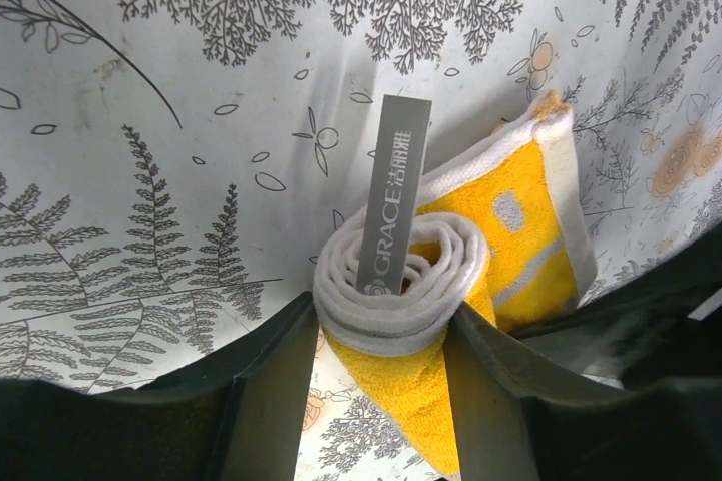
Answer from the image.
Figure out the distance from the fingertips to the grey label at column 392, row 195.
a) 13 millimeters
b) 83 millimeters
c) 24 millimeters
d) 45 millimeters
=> d)
